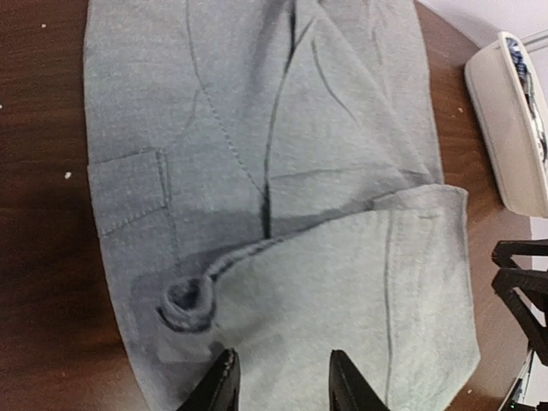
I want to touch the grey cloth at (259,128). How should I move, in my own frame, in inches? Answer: left by 0.5 inches, up by 2.7 inches, forward by 2.7 inches
